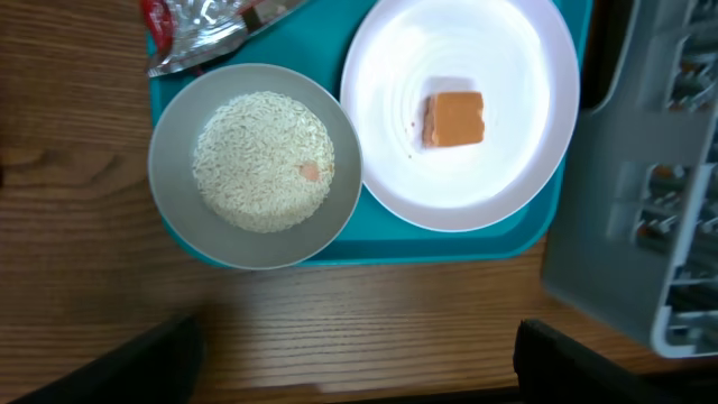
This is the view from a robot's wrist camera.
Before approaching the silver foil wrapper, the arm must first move 3.5 inches to the left and 2.8 inches up.
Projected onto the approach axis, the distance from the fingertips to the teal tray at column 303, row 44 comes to 7.7 inches.
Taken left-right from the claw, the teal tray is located 1.5 inches to the left.
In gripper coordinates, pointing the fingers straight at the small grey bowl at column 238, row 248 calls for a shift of 3.0 inches to the left and 2.2 inches down.
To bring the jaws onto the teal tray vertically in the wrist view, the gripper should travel 2.4 inches up.
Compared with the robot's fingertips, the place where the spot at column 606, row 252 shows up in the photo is higher.
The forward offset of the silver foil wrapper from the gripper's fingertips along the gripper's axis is 6.1 inches.
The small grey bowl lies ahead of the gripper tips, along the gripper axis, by 5.0 inches.
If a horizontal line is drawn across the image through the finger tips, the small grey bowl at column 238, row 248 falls above it.
